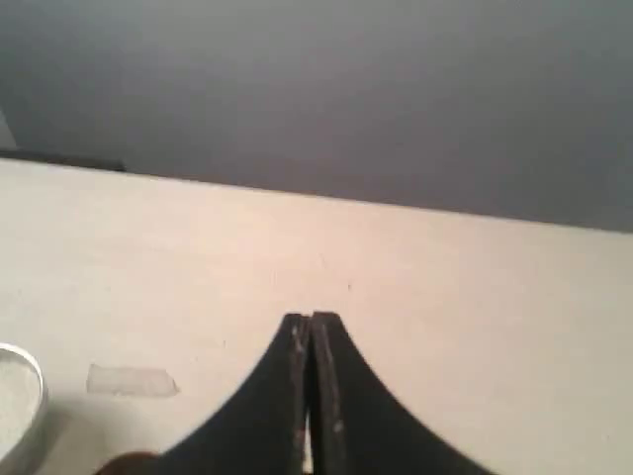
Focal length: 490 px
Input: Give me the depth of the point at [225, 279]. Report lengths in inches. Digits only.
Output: 22.2
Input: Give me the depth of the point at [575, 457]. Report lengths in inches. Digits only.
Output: 15.6
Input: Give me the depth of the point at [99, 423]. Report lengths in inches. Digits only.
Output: 16.5
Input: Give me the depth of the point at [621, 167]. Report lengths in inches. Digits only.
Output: 33.9
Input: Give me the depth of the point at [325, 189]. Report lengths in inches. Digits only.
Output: 41.0
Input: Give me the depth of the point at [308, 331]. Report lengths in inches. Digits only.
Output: 4.1
